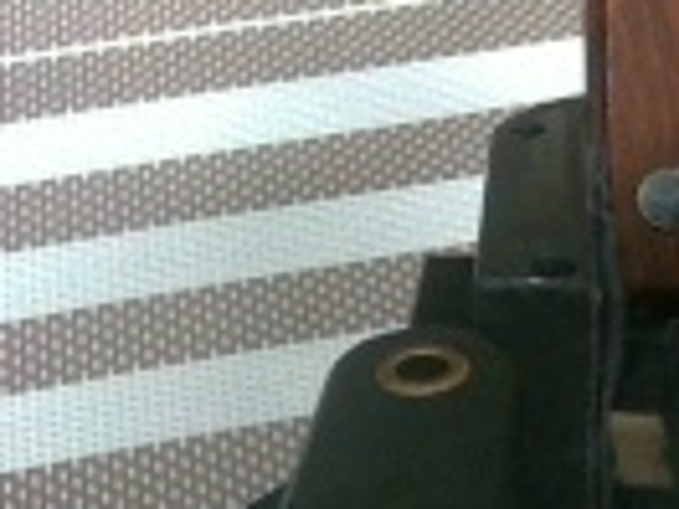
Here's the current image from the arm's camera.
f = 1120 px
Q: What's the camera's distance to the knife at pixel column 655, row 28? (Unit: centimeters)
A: The depth is 9cm.
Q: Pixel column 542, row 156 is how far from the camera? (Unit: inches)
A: Maybe 4in.
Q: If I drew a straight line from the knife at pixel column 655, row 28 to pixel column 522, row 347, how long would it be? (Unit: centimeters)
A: It comes to 3cm.
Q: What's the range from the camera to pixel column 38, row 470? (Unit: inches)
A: It's 7in away.
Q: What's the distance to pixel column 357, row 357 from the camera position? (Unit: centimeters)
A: 8cm from the camera.
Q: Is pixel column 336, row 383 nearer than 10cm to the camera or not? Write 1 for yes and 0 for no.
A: 1
